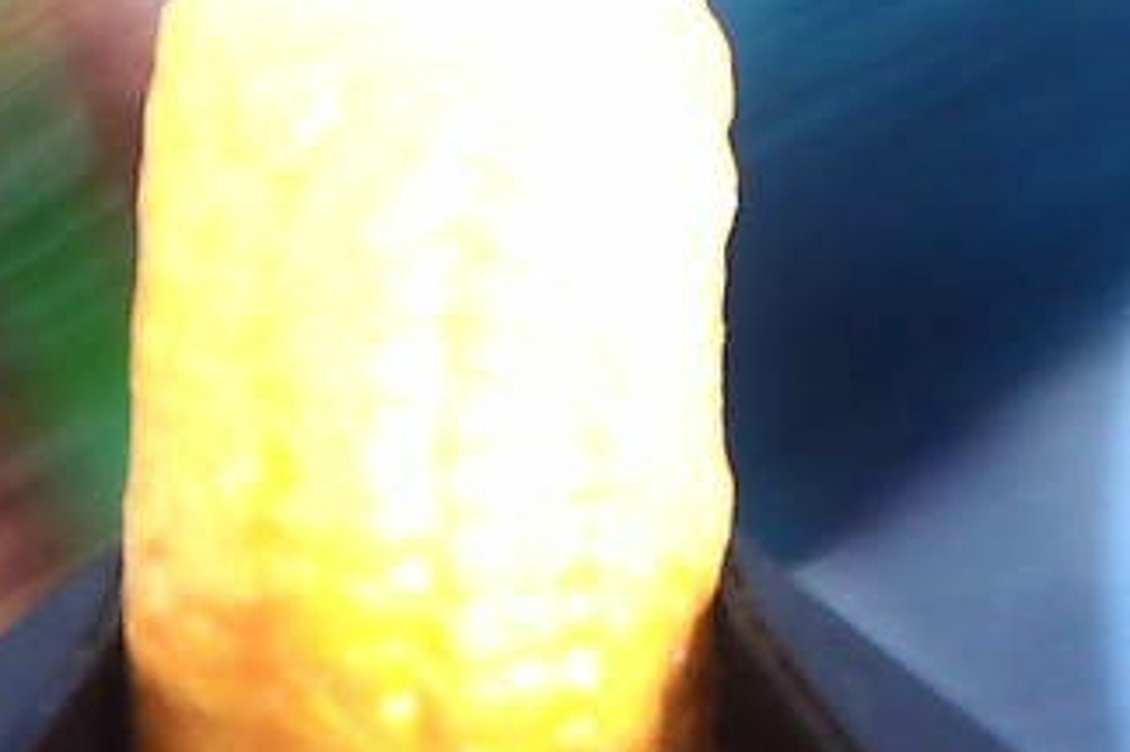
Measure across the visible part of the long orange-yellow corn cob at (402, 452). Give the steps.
Physical span ≈ 3.9 cm
Endpoints: (132, 447), (727, 460)
Span in pixels = √((727 - 132)² + (460 - 447)²) = 595 px
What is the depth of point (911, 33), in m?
0.38
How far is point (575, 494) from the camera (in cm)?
9.4
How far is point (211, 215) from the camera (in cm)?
9.7
